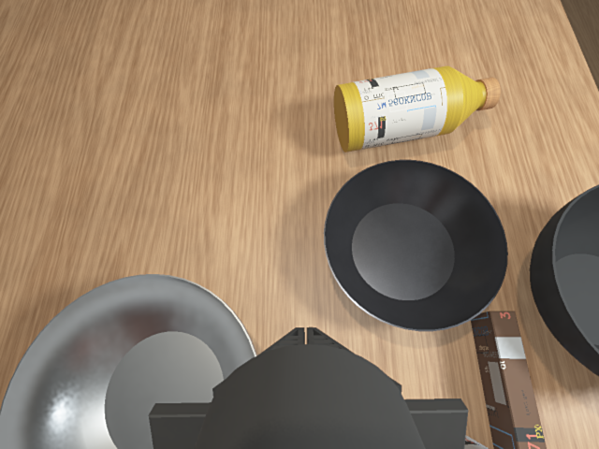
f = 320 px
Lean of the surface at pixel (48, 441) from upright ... 40°
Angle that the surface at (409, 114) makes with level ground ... 48°
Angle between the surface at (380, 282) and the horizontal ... 0°
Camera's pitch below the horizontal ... 69°
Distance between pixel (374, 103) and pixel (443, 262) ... 0.157 m
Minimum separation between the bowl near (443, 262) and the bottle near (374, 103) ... 0.029 m
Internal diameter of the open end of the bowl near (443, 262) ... 0.146 m
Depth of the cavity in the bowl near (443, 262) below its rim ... 0.036 m
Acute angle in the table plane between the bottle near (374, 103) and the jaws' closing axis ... 9°
